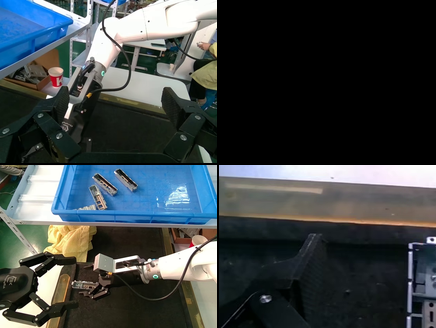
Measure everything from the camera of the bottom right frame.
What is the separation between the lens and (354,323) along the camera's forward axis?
0.812ft

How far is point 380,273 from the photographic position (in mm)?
267

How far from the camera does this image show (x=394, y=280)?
26.2 centimetres

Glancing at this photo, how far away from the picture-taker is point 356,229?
28.4cm

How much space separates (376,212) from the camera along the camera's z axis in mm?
298

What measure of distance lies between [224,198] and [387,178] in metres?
0.157

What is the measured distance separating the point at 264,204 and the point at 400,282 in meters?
0.136

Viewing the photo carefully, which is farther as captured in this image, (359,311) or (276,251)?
(276,251)

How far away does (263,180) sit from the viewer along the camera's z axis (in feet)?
1.071

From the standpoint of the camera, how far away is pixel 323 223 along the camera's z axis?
28.9cm

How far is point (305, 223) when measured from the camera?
291 mm

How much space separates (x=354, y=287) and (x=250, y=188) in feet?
0.442

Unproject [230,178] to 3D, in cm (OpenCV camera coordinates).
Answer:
(-8.5, -6.2, 33.0)

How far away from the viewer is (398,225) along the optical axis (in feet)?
0.933

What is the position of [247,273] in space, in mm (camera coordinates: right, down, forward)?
(-58, 20, 277)

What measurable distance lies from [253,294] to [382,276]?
0.164 m

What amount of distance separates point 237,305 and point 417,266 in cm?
17.1

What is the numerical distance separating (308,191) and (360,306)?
12.0 centimetres

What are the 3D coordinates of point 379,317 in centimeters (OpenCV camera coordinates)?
(3.8, 5.2, 24.8)
